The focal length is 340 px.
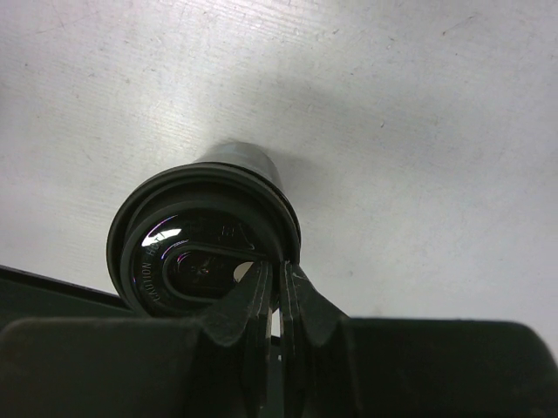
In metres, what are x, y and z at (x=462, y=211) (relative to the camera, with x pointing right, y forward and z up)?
(0.151, 0.278, -0.003)

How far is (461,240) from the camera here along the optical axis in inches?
11.39

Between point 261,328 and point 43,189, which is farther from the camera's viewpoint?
point 43,189

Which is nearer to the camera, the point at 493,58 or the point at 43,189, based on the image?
the point at 493,58

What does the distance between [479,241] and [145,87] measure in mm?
292

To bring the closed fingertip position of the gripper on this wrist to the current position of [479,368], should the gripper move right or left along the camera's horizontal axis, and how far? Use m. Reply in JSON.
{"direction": "right", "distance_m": 0.020}

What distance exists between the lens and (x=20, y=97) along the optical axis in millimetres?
244

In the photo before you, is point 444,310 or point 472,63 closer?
point 472,63

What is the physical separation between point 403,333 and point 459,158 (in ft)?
0.869

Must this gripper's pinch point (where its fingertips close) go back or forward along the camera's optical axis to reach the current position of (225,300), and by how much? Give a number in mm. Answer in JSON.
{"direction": "back", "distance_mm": 56}

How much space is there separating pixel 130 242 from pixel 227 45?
0.493ft

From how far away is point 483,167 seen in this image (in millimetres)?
261

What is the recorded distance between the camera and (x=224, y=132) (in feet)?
0.830

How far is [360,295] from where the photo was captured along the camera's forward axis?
316mm

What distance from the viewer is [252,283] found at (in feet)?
0.355

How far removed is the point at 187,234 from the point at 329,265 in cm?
18.0

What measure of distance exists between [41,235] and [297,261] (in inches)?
10.09

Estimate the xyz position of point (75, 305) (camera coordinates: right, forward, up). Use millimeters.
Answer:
(-195, 327, -94)

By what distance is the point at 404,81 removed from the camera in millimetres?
235

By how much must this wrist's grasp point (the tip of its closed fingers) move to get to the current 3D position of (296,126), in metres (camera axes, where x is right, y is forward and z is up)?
(0.017, 0.101, 0.078)

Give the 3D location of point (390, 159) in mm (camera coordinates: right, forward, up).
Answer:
(86, 260, 36)

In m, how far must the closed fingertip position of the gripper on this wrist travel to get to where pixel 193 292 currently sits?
0.046

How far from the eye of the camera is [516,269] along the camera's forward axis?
0.301 m

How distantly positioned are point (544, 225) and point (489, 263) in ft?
0.170

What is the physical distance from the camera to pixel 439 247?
0.293m

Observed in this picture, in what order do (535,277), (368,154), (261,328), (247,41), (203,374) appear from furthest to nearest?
1. (535,277)
2. (368,154)
3. (247,41)
4. (261,328)
5. (203,374)

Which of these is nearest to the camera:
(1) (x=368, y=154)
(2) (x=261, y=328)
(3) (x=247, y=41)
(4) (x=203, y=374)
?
(4) (x=203, y=374)
